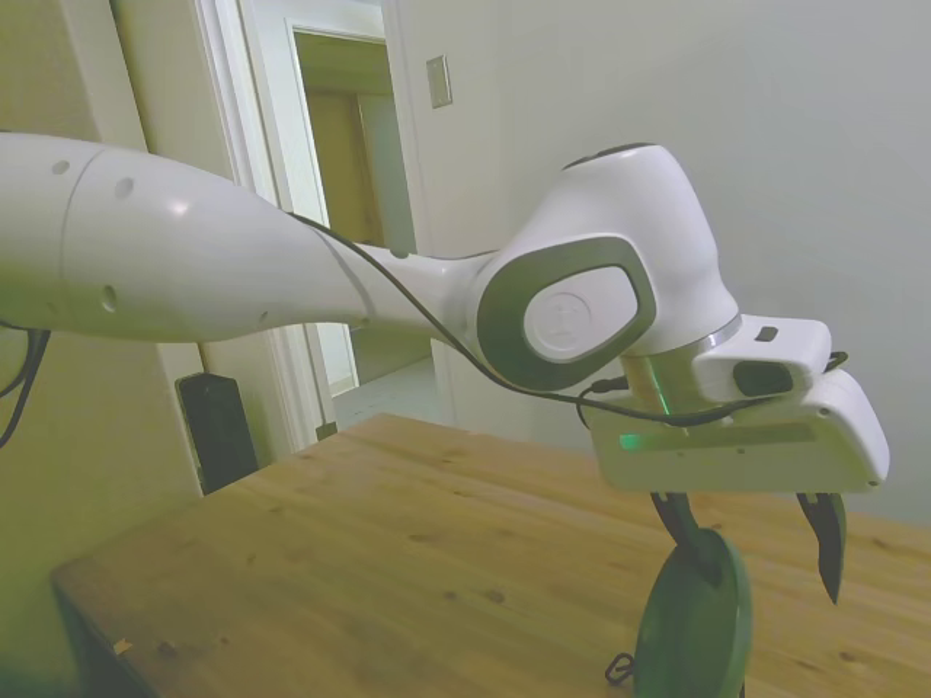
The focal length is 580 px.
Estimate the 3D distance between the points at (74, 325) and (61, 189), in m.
0.07
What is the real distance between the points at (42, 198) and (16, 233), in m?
0.02
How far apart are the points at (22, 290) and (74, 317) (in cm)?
2.6
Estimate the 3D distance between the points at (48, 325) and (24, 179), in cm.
8.2
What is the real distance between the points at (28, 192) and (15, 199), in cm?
0.7
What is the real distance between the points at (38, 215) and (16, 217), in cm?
1.0
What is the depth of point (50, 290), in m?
0.30
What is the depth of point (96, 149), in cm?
31.2
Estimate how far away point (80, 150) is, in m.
0.31
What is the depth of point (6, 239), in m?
0.28
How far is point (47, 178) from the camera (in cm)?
29.0
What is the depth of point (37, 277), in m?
0.29
